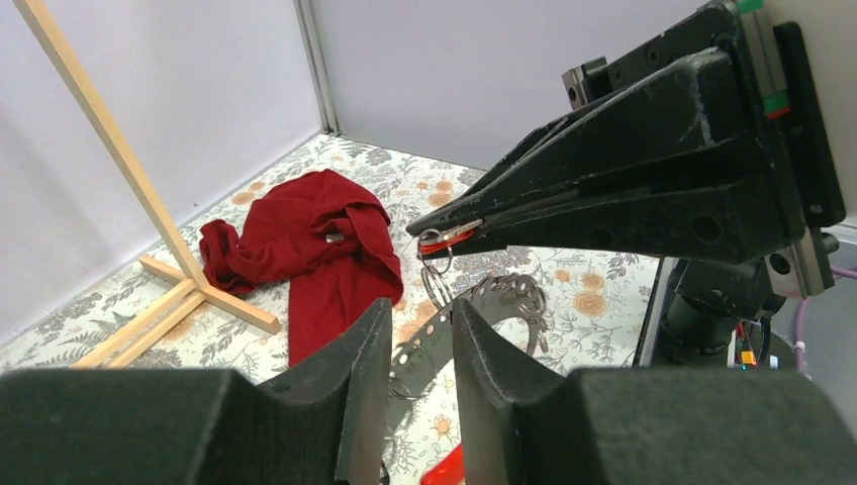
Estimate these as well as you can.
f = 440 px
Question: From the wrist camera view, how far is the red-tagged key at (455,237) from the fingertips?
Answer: 2.9 centimetres, roughly.

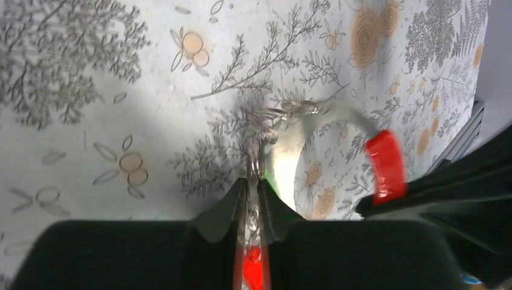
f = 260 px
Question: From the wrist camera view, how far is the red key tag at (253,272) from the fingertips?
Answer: 7.4 centimetres, roughly.

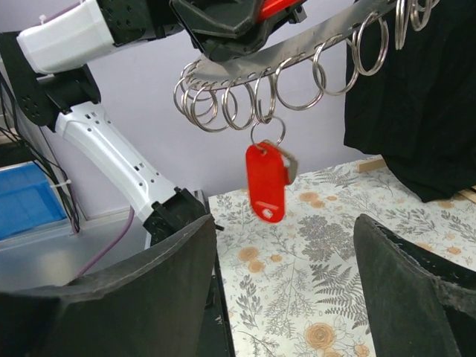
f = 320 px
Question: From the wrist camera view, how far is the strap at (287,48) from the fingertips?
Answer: 7.7 centimetres, roughly.

